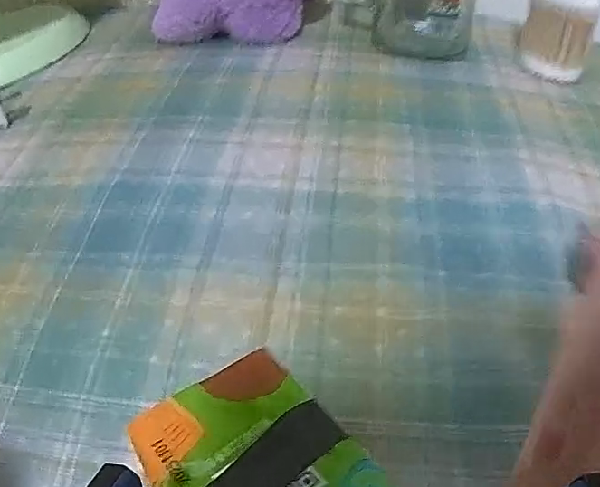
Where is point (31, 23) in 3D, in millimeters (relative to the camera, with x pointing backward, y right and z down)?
(-440, -246, -207)

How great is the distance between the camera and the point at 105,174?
28.9cm

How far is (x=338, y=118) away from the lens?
326 millimetres

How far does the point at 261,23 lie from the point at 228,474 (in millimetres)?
346

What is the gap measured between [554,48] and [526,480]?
0.337 metres

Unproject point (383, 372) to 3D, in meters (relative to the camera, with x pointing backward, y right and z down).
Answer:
(-0.193, 0.030, 0.046)

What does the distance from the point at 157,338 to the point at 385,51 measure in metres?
0.292

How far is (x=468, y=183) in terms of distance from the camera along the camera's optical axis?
0.909 ft

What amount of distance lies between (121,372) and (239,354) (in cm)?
4.5

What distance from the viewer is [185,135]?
314mm

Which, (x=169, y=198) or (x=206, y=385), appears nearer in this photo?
(x=206, y=385)

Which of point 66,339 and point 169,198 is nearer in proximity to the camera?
point 66,339

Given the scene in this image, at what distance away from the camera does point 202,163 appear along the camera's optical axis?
0.957ft

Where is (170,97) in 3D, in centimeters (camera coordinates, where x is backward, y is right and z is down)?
(-35.2, -8.5, -9.7)

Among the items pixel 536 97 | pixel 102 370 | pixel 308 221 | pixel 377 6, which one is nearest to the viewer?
pixel 102 370

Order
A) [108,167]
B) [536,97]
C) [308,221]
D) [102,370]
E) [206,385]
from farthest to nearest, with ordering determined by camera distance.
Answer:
[536,97], [108,167], [308,221], [102,370], [206,385]

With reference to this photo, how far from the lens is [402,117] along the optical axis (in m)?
0.326

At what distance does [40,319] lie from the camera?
21.5cm

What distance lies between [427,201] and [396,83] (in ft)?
0.426

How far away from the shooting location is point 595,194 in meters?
0.275

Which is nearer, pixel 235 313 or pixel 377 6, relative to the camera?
pixel 235 313

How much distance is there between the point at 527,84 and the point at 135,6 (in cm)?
37.2

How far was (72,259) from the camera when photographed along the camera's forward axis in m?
0.241
